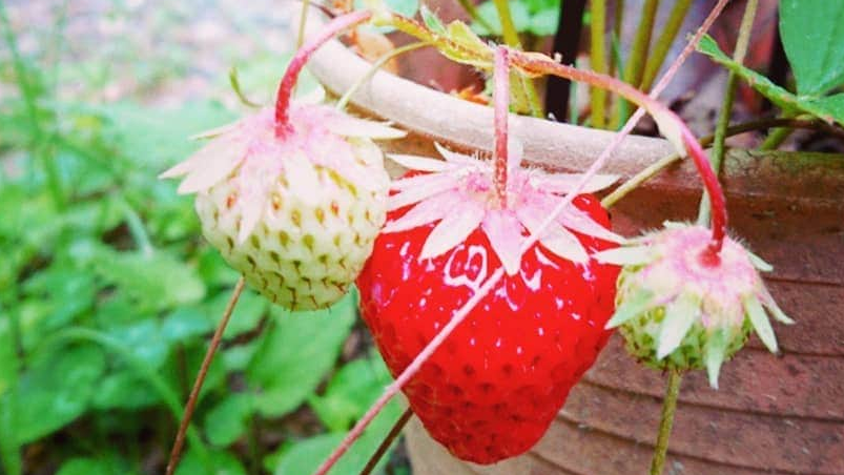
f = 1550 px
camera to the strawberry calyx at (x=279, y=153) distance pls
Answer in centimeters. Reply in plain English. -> The picture puts the strawberry calyx at (x=279, y=153) at a depth of 16.3 cm.
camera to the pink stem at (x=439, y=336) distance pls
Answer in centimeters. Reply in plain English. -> The picture puts the pink stem at (x=439, y=336) at a depth of 16.1 cm.
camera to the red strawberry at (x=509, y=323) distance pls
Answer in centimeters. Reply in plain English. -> The picture puts the red strawberry at (x=509, y=323) at a depth of 16.9 cm.
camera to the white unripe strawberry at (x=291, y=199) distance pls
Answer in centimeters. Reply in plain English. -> The picture puts the white unripe strawberry at (x=291, y=199) at a depth of 16.1 cm.
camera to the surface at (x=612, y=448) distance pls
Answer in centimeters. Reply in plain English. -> The picture puts the surface at (x=612, y=448) at a depth of 21.7 cm.
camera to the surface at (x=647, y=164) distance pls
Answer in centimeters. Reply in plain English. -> The picture puts the surface at (x=647, y=164) at a depth of 18.7 cm.
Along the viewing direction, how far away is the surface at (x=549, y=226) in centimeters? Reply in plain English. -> Relative to the camera, the surface at (x=549, y=226) sits at a depth of 16.8 cm.
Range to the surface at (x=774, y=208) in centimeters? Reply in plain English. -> Along the camera's viewing axis, the surface at (x=774, y=208) is 18.9 cm out.
